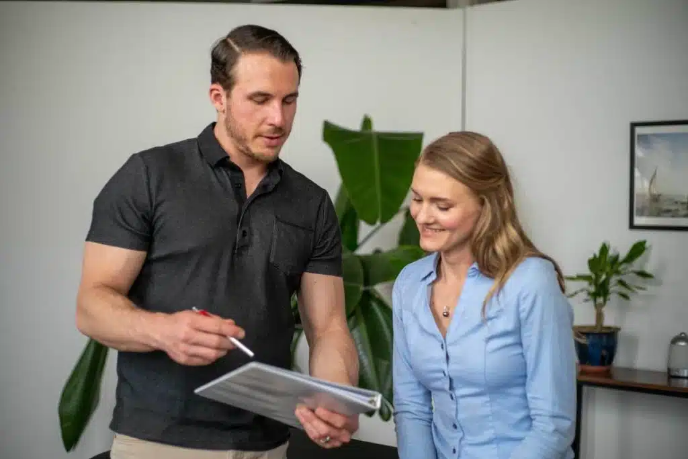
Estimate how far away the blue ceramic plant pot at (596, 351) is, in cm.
412.1
